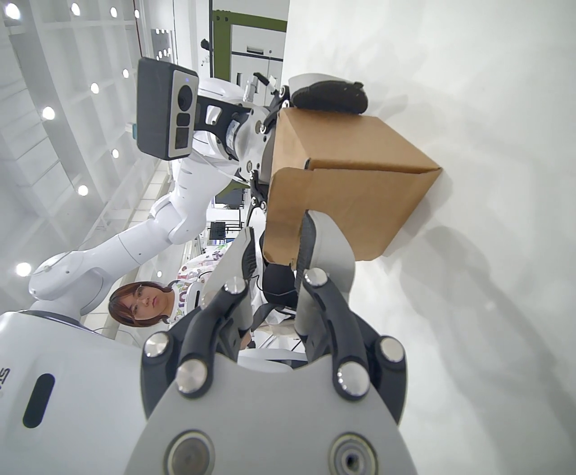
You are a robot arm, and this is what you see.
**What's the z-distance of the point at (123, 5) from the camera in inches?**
174.4 inches

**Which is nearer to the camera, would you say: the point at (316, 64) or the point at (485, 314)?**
the point at (485, 314)

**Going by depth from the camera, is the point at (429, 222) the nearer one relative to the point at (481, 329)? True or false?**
false

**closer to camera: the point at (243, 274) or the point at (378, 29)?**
the point at (243, 274)

